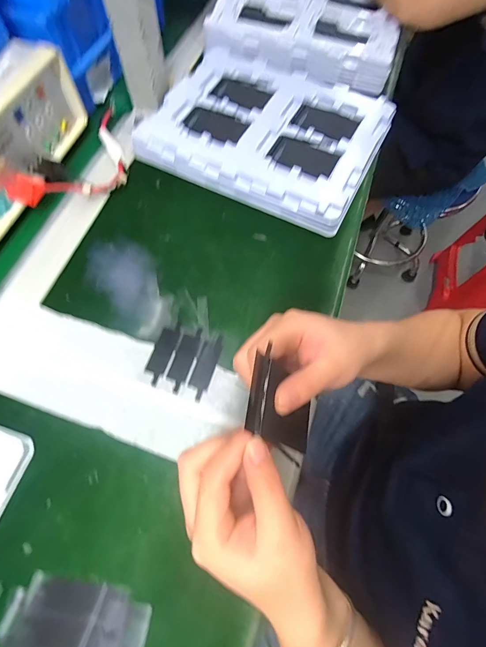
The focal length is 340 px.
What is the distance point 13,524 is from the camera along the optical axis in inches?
10.94

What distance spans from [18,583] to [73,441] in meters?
0.10

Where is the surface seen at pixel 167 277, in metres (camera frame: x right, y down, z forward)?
(-0.082, -0.051, 0.371)

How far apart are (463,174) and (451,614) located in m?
0.89

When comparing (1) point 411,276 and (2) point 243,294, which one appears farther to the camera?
(1) point 411,276

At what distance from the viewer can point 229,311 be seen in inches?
14.11

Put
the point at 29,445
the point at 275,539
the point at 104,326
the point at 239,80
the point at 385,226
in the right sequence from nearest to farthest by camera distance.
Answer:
the point at 275,539 → the point at 29,445 → the point at 104,326 → the point at 239,80 → the point at 385,226

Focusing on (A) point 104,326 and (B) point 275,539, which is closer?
(B) point 275,539

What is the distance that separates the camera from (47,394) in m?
0.32

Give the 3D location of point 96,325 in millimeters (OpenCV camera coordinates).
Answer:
(-150, 2, 347)

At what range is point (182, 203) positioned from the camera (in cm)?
41.0

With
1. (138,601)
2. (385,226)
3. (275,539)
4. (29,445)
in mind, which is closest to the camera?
(275,539)

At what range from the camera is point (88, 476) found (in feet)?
0.97

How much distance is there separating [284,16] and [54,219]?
0.46 m

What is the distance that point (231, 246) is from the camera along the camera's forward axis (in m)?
0.39

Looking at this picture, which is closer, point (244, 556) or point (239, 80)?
point (244, 556)

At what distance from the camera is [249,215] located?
41.2cm

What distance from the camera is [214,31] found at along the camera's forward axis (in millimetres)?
478

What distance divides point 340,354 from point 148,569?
0.22m

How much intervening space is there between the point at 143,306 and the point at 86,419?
4.75 inches

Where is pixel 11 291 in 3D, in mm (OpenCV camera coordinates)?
(-246, -34, 361)

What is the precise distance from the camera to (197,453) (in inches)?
8.20

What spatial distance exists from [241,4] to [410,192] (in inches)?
22.21
